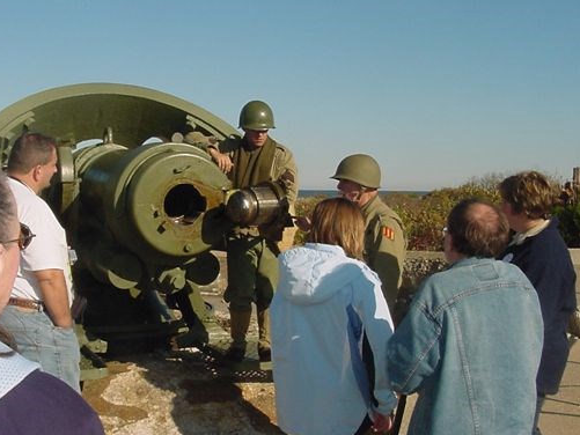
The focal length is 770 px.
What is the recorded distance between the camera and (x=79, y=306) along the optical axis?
4434 mm

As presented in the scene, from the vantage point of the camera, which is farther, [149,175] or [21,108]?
[21,108]

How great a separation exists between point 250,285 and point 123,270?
2.95 feet

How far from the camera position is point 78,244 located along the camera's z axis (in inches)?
211

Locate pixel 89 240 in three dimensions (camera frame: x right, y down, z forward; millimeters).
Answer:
(-1394, 157, 5337)

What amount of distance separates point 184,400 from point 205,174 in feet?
4.75

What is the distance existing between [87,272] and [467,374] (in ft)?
12.4

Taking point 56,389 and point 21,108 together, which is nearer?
point 56,389

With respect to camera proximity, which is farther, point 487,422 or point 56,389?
point 487,422

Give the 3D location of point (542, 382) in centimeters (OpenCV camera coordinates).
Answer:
(107, 70, 332)

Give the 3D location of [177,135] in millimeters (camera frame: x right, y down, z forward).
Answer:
(-753, -547, 5153)

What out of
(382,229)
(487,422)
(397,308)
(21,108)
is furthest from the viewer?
(397,308)

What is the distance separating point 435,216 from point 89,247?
6.89 metres

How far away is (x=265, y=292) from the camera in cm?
543

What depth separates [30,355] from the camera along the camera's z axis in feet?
10.5

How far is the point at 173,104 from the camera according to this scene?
20.0ft

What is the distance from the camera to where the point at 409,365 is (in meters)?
2.59

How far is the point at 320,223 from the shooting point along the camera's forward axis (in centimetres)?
321

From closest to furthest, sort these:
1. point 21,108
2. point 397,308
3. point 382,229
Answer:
point 382,229, point 21,108, point 397,308

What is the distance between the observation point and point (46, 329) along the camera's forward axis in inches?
129

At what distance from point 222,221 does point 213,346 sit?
4.01 ft

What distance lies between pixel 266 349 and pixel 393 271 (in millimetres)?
1646

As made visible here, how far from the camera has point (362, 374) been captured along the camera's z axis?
10.00ft
